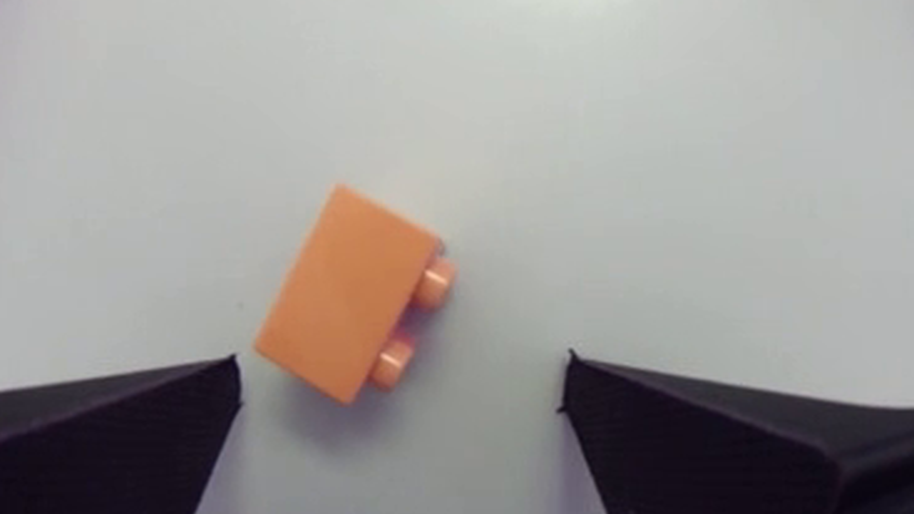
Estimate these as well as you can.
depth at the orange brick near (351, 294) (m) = 0.092
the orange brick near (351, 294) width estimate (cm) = 2.2
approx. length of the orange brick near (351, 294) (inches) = 1.3
